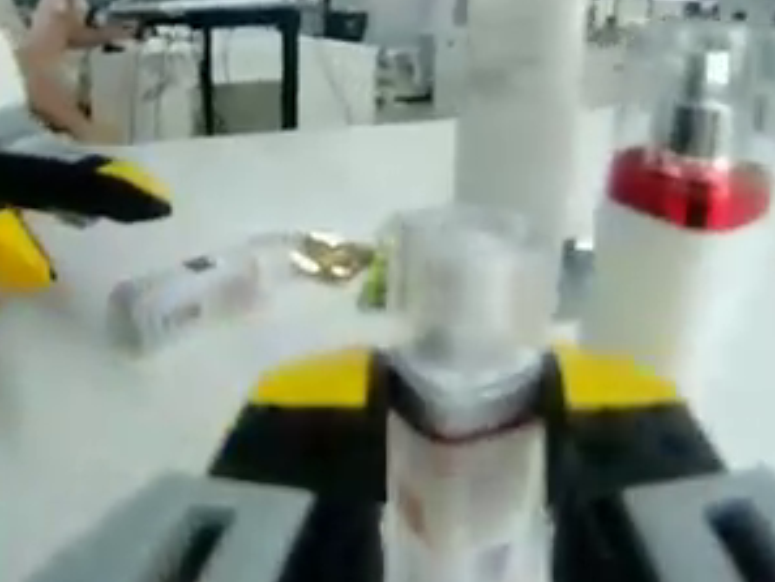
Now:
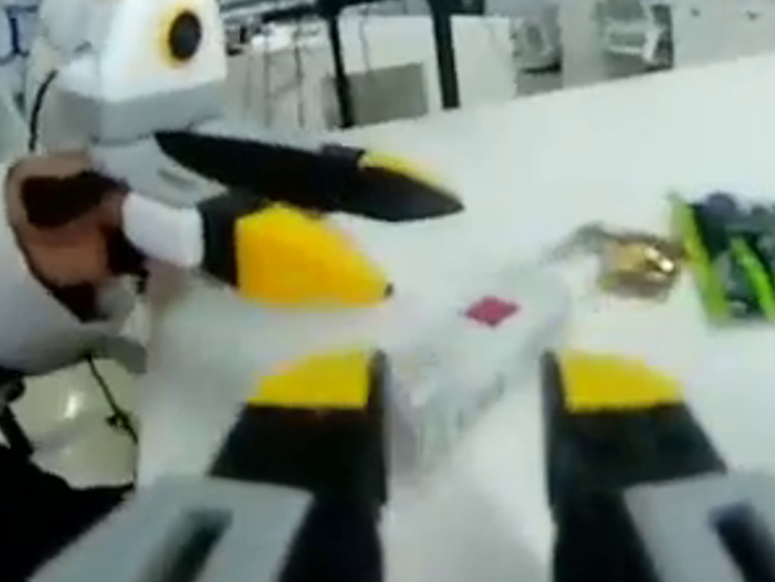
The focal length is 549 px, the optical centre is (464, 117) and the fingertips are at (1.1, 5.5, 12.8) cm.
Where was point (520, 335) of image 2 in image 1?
[211, 281]
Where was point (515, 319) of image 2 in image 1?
[210, 272]
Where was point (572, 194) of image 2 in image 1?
[320, 208]
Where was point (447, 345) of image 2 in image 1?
[161, 279]
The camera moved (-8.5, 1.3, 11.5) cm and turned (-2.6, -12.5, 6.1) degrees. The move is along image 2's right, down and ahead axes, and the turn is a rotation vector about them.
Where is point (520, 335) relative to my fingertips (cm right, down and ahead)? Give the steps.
Same point in image 1: (211, 281)
Lens distortion: too large to triangulate
Depth by eye ≈ 17.0 cm
Right of the camera ≈ 1.8 cm
Down from the camera ≈ 7.2 cm
Offset = (right, down, depth) − fingertips = (1.8, 7.2, 17.0) − (1.1, 5.5, 12.8) = (0.7, 1.7, 4.2) cm
Is that point where the fingertips would close? no
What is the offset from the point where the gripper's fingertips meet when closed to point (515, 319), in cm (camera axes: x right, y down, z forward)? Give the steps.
Same point in image 1: (210, 272)
Lens distortion: too large to triangulate
Depth by eye ≈ 17.8 cm
Right of the camera ≈ 1.7 cm
Down from the camera ≈ 6.9 cm
Offset = (right, down, depth) − fingertips = (1.7, 6.9, 17.8) − (1.1, 5.5, 12.8) = (0.6, 1.4, 5.0) cm
Is that point where the fingertips would close? no
